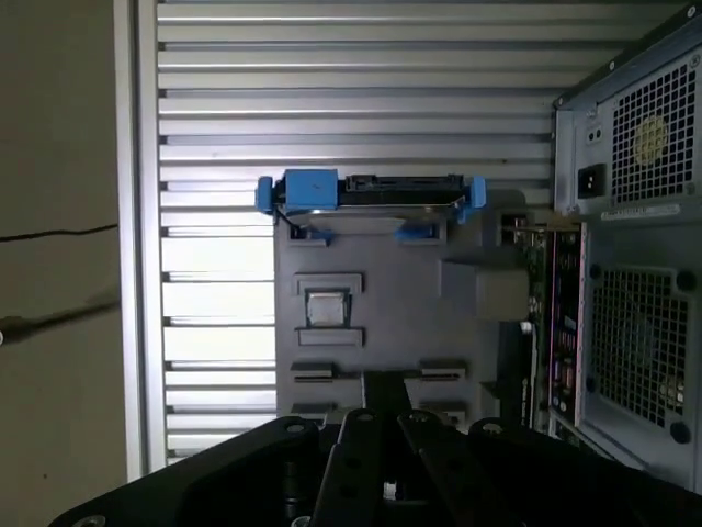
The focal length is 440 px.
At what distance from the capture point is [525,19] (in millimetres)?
370

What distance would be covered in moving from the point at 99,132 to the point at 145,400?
1028 mm

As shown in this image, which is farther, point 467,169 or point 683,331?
point 467,169

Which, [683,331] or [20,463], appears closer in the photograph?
[683,331]

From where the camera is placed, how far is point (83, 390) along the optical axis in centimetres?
117.8

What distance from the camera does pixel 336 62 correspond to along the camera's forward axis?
1.216 feet

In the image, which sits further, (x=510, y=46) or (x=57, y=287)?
(x=57, y=287)

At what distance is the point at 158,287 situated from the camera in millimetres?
376

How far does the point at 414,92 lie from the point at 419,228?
130 mm

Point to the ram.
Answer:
(534, 296)

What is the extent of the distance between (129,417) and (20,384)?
108.5cm

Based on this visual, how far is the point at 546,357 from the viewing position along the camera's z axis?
378 mm

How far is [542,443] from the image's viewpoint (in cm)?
10.2

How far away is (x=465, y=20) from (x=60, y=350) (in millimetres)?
1276

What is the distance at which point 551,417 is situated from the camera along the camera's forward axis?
371 mm

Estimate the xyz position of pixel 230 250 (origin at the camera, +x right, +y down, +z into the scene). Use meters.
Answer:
(-0.105, -0.015, 0.377)

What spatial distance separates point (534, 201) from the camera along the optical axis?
1.240ft

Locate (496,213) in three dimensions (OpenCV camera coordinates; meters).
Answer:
(0.112, -0.043, 0.336)
